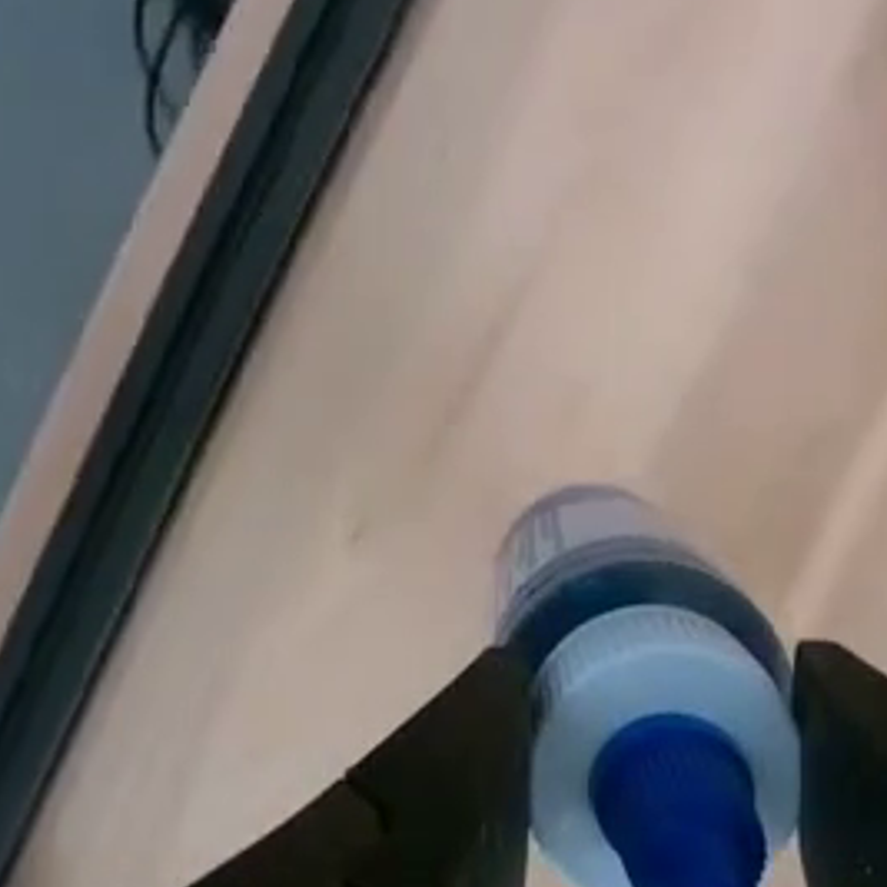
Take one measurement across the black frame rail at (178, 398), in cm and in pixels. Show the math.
True span ≈ 2.3 cm
Edge pixels: (123, 373), (217, 416)
Apparent span = √((217 − 123)² + (416 − 373)²) = 103 px
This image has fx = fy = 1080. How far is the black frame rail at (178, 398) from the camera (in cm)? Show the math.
Distance from the camera = focal length × true span / apparent span = 1080 × 2.3 / 103 = 24.1 cm
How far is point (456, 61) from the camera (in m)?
0.258
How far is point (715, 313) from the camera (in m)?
0.268
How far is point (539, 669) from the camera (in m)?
0.105
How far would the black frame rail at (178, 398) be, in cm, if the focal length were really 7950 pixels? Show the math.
Distance from the camera = focal length × true span / apparent span = 7950 × 2.3 / 103 = 177.5 cm
